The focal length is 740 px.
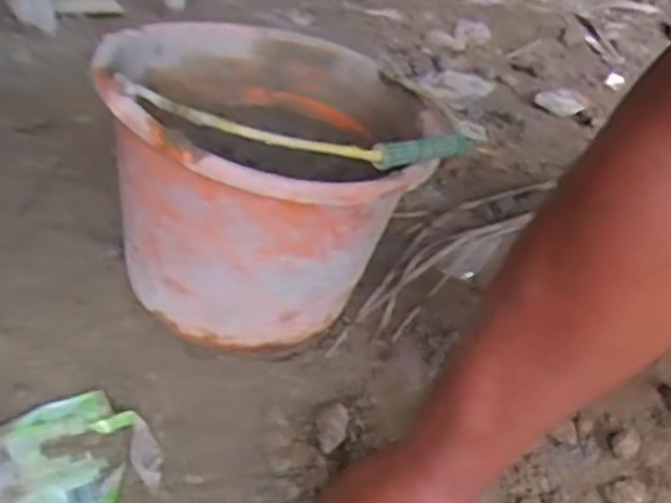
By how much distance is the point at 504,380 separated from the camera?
1.251 feet

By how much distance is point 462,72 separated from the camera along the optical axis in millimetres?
1362

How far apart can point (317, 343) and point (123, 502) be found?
215mm

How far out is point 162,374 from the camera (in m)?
0.642

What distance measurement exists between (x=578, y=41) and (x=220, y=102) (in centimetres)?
103.5

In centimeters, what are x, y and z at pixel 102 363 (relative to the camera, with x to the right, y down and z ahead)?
(-20.2, 9.7, 64.4)

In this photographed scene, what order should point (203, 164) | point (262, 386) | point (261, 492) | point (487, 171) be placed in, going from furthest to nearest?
point (487, 171), point (262, 386), point (261, 492), point (203, 164)

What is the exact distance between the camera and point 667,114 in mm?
308

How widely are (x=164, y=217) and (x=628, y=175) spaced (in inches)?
14.02

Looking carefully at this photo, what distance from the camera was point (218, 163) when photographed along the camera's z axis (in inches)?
19.41

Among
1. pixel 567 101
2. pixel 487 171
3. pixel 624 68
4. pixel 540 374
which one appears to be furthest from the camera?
pixel 624 68

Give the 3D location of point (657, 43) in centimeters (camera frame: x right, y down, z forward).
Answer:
(67.7, -43.7, 155.4)

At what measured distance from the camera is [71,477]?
572 mm

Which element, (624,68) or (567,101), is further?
(624,68)

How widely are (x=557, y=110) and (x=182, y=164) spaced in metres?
0.894

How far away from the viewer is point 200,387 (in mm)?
639

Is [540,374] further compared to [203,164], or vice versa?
[203,164]

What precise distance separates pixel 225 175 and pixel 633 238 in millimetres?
272

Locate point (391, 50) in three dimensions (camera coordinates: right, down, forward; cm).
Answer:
(10.5, -37.9, 139.2)

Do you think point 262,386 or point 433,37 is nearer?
point 262,386

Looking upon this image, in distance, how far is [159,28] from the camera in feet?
2.283

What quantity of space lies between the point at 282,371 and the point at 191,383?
0.263 feet

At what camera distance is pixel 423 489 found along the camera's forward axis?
417mm
